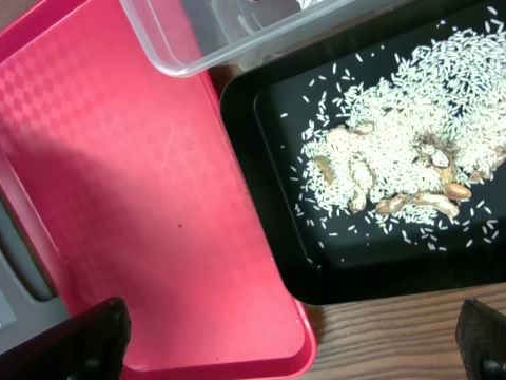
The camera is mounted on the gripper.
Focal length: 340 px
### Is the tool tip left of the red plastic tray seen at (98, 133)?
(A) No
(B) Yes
A

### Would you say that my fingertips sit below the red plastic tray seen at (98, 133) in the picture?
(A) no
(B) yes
B

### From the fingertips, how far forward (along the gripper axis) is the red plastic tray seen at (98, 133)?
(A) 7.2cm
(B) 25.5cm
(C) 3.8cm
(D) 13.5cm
B

